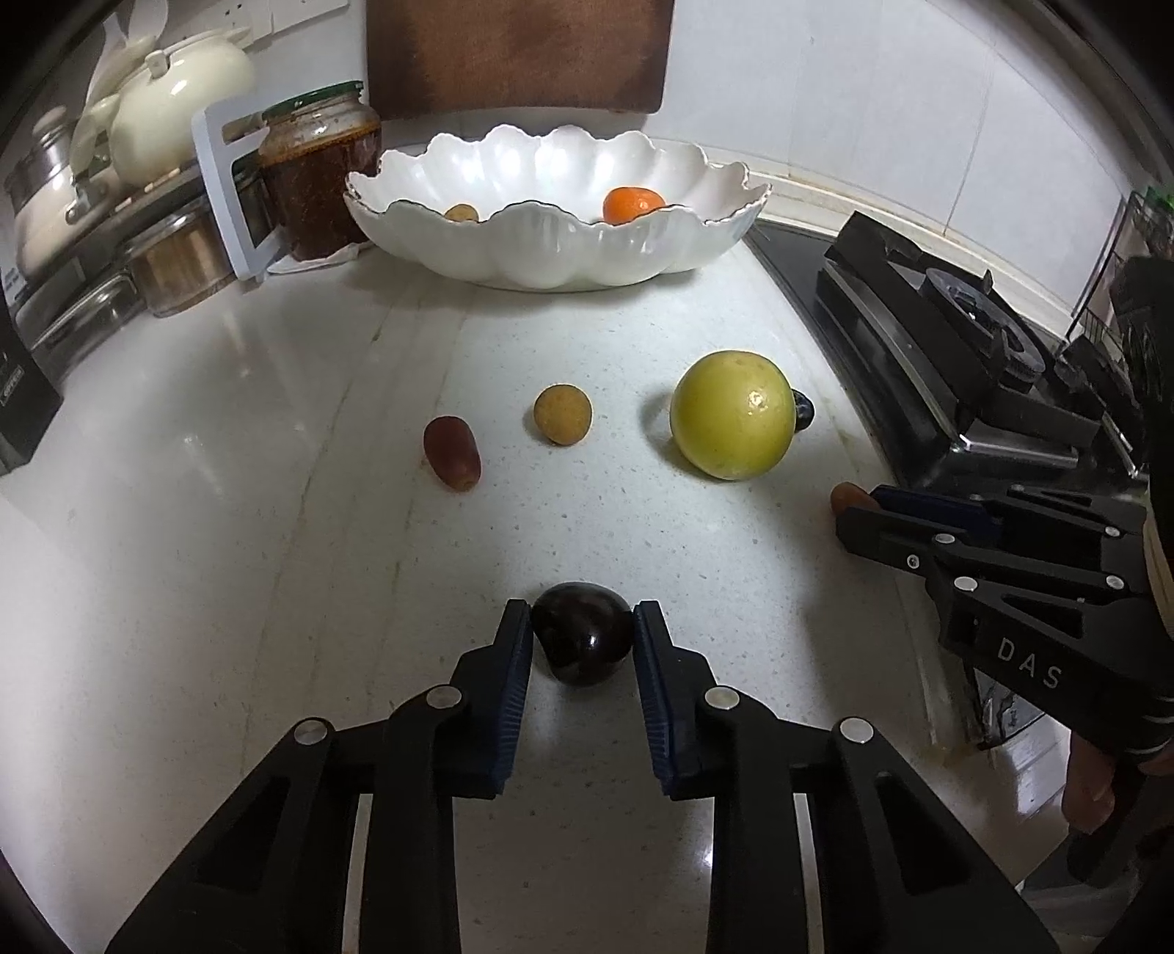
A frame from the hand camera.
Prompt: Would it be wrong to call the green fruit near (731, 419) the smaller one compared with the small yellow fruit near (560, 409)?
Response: yes

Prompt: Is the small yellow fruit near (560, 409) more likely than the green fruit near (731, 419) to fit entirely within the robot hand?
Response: yes

